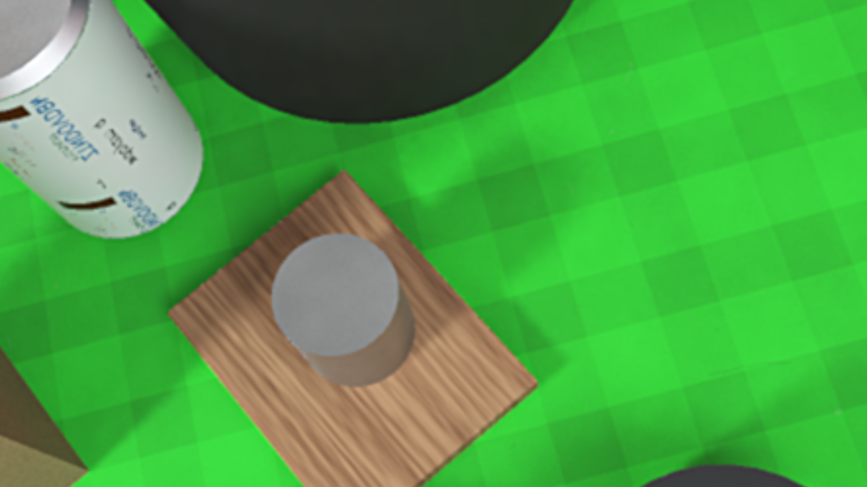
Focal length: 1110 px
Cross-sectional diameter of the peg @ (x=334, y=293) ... 4.3 cm
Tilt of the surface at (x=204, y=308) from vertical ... 90°
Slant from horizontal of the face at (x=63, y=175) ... 90°
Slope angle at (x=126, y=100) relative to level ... 90°
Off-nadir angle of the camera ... 22°
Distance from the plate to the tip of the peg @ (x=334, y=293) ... 4.4 cm
